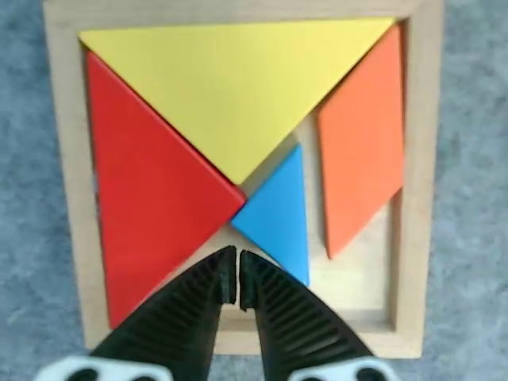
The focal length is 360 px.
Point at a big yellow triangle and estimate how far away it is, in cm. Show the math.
Location: (239, 86)
Endpoints: (236, 24), (243, 181)
Apparent size = √((243 − 236)² + (181 − 24)²) = 157 px
Physical size ≈ 4.7 cm
Distance from the camera = focal length × physical size ÷ apparent size = 360 × 4.7 ÷ 157 = 10.8 cm
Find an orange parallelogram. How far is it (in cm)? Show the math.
Location: (361, 143)
Endpoints: (319, 142), (404, 141)
Apparent size = √((404 − 319)² + (142 − 141)²) = 85 px
Physical size ≈ 2.6 cm
Distance from the camera = focal length × physical size ÷ apparent size = 360 × 2.6 ÷ 85 = 11.0 cm
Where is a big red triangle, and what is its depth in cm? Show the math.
Location: (151, 214)
Endpoints: (98, 189), (225, 177)
Apparent size = √((225 − 98)² + (189 − 177)²) = 128 px
Physical size ≈ 4.2 cm
Distance from the camera = focal length × physical size ÷ apparent size = 360 × 4.2 ÷ 128 = 11.8 cm
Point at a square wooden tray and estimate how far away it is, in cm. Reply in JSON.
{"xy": [417, 199], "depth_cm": 11.5}
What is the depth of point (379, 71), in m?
0.107
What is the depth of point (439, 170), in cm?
11.9
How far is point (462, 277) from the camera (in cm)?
12.5
